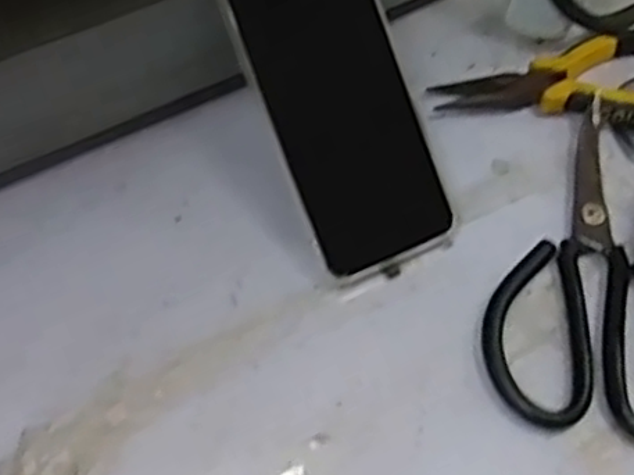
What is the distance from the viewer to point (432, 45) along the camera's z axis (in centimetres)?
51.0

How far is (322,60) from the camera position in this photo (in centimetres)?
40.5

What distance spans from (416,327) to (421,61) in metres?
0.173

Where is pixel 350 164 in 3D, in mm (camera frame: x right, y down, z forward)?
(16, -35, 409)

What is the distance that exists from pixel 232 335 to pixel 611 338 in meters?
0.179

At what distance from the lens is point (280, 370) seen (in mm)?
398

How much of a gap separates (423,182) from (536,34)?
0.157 meters

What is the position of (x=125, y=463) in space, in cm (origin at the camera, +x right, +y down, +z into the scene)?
(-8.1, 9.6, 36.9)

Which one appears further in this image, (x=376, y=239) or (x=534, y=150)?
(x=534, y=150)

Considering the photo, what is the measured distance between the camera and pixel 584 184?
0.451 metres

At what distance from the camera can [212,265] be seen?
42.1 cm

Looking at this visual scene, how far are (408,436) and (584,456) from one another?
0.256ft

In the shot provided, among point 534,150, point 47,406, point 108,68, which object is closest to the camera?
point 47,406

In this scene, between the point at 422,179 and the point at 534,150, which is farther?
the point at 534,150

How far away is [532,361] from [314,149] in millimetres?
144

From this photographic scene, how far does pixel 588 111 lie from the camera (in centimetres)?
47.6

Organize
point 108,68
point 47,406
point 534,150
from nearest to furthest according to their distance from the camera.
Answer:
point 47,406 → point 108,68 → point 534,150

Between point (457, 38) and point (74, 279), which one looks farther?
point (457, 38)

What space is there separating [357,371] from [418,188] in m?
0.095

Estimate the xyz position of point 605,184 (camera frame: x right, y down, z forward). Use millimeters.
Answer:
(160, -30, 471)

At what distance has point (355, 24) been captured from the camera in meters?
0.411

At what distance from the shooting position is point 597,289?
16.58 inches

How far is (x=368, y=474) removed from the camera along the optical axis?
1.220ft
